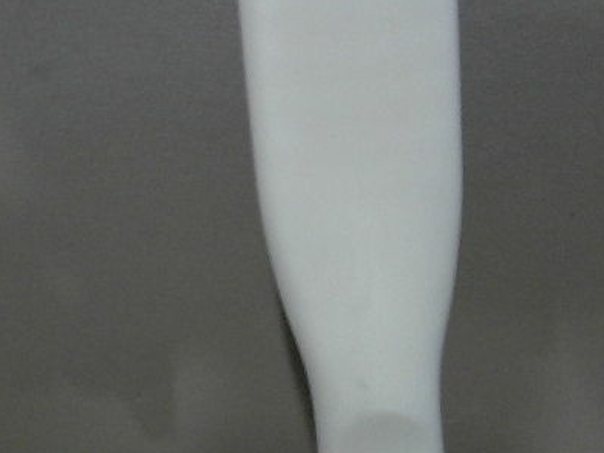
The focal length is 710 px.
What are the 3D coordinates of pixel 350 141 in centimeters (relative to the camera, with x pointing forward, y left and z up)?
(13.7, -1.0, 1.7)

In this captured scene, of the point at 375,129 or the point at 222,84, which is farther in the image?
the point at 222,84

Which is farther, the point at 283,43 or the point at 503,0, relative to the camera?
the point at 503,0

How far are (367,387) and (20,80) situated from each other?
0.12 m

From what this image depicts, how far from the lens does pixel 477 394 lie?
0.20m

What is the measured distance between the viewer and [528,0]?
0.586 ft

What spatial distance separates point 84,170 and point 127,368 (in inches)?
2.16

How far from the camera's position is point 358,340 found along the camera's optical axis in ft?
0.47

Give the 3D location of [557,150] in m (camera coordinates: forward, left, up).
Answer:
(0.186, -0.068, 0.020)

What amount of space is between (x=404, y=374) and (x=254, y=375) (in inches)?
2.42

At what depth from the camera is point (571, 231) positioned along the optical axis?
0.623 feet

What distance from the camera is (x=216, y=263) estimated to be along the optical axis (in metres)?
0.19

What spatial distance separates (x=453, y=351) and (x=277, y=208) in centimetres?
7.9

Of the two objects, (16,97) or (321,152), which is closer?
(321,152)

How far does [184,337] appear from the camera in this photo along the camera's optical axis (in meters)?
0.19

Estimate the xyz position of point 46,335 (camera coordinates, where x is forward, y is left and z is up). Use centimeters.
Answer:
(19.4, 6.9, -2.9)

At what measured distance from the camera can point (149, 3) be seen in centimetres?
17.8

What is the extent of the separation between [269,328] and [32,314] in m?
0.06

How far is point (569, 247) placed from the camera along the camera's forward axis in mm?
191

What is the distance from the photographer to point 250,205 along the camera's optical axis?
18.8 centimetres

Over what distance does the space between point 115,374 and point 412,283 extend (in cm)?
9.4
